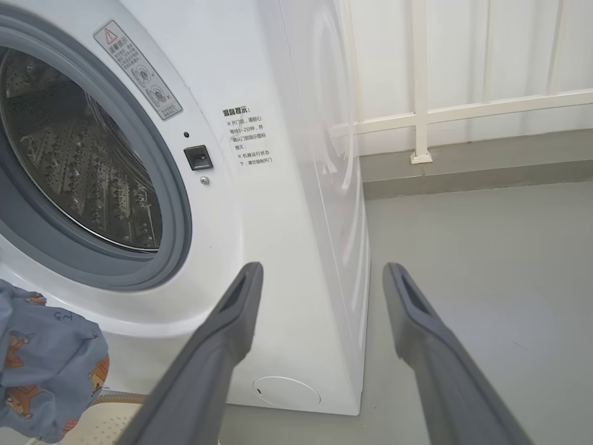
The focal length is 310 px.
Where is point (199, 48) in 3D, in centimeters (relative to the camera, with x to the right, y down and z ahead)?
(-6.7, -12.0, 21.1)

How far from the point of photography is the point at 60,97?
0.456 m

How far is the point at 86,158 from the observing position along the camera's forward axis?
1.606 ft

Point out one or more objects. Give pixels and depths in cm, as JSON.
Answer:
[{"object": "white railing", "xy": [421, 80], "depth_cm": 84.6}]

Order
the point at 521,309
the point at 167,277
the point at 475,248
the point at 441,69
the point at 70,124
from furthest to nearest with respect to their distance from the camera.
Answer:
the point at 441,69 → the point at 475,248 → the point at 521,309 → the point at 70,124 → the point at 167,277

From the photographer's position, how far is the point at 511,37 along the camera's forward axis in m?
0.767

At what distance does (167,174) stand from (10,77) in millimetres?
292

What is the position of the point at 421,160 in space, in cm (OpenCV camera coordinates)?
(41.3, -20.4, 97.7)

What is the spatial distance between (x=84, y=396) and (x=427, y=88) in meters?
1.009

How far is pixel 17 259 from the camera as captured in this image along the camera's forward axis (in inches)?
17.71

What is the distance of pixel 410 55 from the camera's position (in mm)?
836

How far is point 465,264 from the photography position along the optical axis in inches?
26.74

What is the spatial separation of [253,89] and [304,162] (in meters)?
0.071

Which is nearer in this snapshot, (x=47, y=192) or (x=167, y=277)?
(x=167, y=277)

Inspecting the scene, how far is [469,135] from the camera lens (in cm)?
99.0

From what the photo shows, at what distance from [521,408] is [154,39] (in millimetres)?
623

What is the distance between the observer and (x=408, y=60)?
844 millimetres

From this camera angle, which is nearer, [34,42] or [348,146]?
[34,42]
